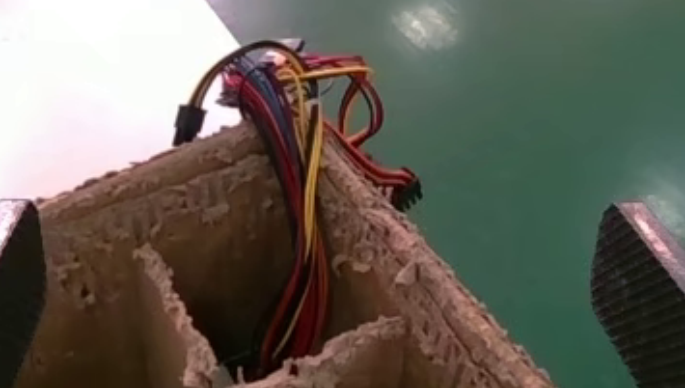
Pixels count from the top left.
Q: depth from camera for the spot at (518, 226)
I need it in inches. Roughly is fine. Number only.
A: 62
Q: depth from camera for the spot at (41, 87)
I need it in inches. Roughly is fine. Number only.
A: 32
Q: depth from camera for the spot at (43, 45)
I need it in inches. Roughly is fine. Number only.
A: 34
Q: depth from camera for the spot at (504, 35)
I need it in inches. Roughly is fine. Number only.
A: 78
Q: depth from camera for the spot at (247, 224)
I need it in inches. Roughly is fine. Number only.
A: 16
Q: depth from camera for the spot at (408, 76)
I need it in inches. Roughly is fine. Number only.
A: 73
